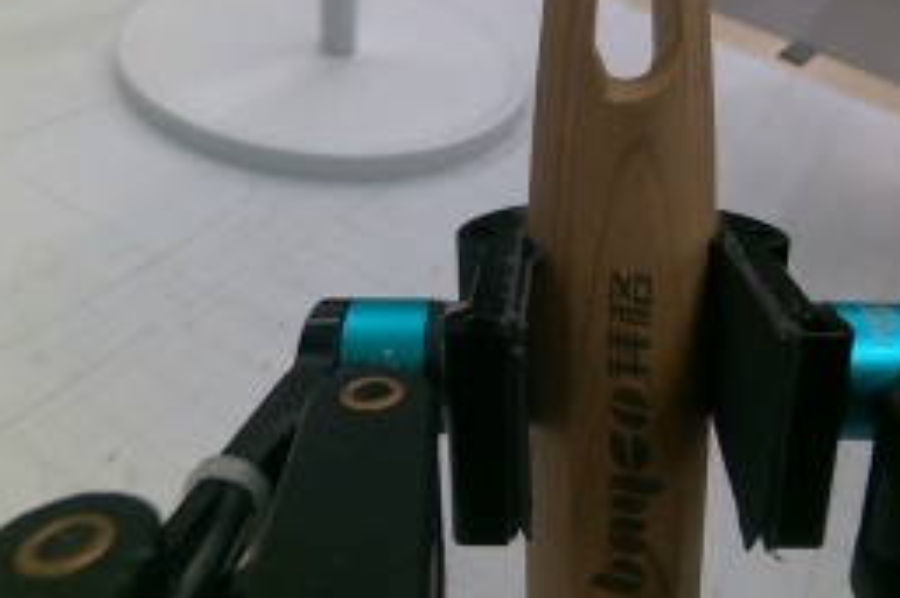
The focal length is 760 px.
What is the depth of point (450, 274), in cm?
30.5
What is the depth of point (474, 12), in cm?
50.2
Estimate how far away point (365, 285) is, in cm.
29.1
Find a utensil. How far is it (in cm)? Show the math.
Position in the image: (625, 253)
Opposite edges: (540, 246), (705, 247)
Size in the image = √((705 − 540)² + (247 − 246)²) = 165 px
Actual size ≈ 1.8 cm
Depth = focal length × actual size / size in the image = 760 × 1.8 / 165 = 8.3 cm
